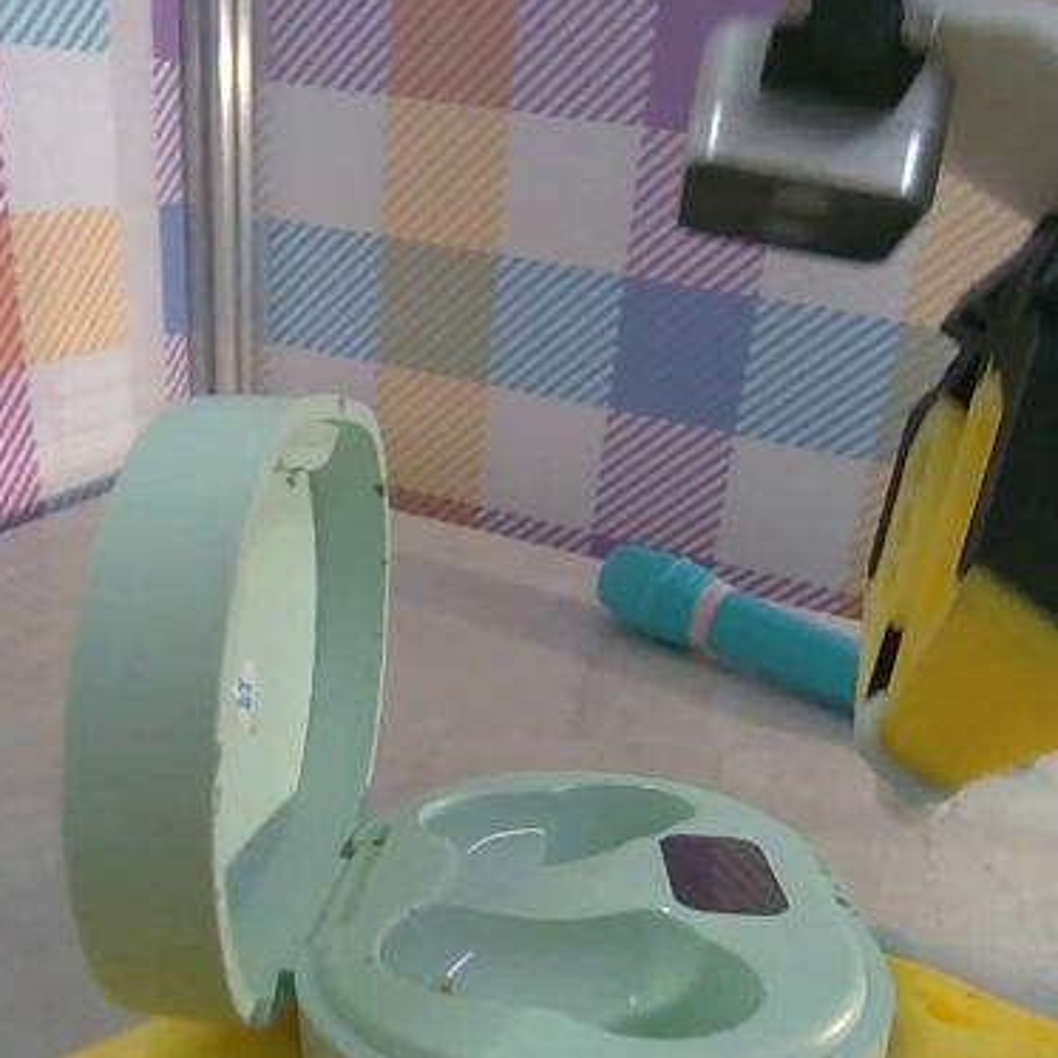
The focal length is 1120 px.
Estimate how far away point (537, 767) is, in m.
0.476
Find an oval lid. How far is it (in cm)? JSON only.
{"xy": [228, 639], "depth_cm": 5.4}
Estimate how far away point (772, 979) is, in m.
0.068
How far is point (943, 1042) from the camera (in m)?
0.071
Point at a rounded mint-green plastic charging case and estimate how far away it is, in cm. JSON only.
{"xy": [520, 1036], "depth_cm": 6.1}
